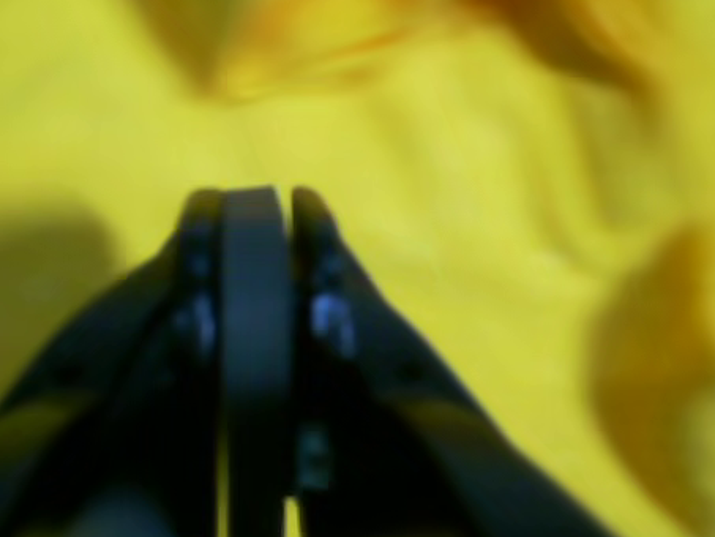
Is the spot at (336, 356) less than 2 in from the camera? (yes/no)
no
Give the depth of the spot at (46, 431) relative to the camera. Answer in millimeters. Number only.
73
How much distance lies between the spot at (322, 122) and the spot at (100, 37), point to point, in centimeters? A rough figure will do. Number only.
5
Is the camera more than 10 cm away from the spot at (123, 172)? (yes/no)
yes
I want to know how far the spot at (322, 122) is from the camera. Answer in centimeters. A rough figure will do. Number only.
17
